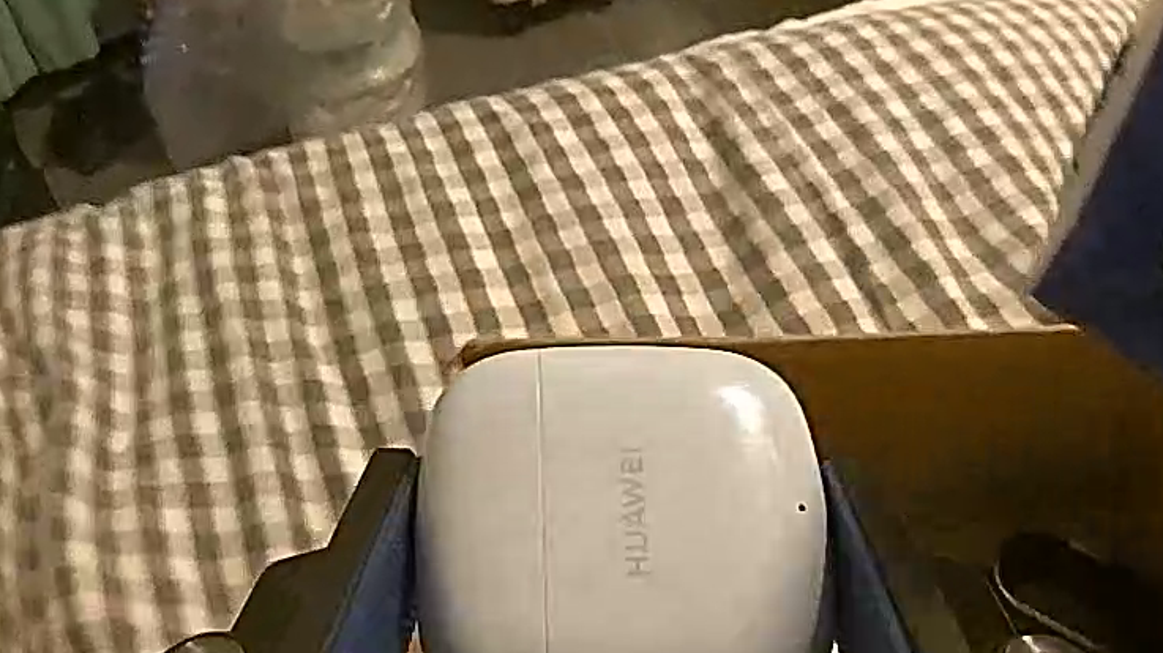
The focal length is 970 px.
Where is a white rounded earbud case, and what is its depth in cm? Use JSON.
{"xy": [622, 540], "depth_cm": 9.5}
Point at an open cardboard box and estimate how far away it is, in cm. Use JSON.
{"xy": [1113, 412], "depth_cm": 23.7}
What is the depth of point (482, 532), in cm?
9.6
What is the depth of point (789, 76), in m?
0.455
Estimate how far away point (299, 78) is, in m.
1.543
